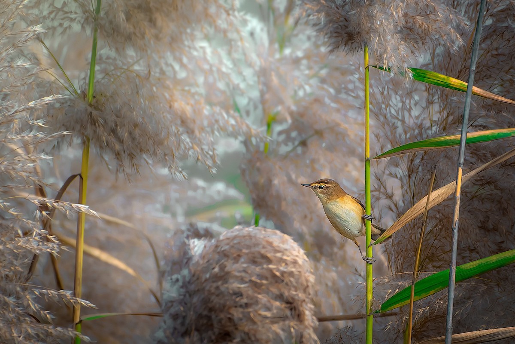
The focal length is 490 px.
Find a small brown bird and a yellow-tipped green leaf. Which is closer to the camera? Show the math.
Small brown bird: pixel (344, 211), depth ≈ 47.8 cm
Yellow-tipped green leaf: pixel (117, 314), depth ≈ 55.0 cm
Depths: 47.8 < 55.0
Closer to the camera: small brown bird
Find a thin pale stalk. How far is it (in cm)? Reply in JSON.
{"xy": [352, 317], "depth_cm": 62.6}
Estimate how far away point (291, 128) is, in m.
0.817
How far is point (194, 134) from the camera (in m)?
0.652
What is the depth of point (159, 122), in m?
0.607
